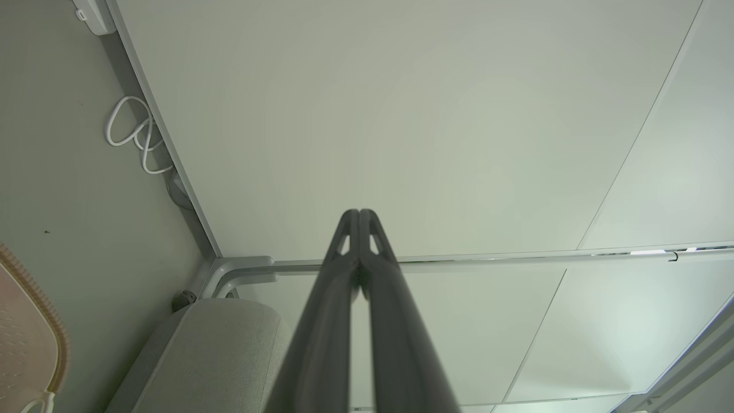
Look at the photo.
Input: Answer this for the image: the spot at (641,334) closer to the camera than the spot at (270,230)? Write 1 for yes and 0 for no.
Output: 0
Input: If you measured from the camera, would the spot at (621,167) or the spot at (113,163) be closer? Tell me briefly.
Output: The spot at (113,163), I think.
Input: does the spot at (106,101) sit further than 30cm away from the lens
Write 1 for yes and 0 for no.
Output: 1
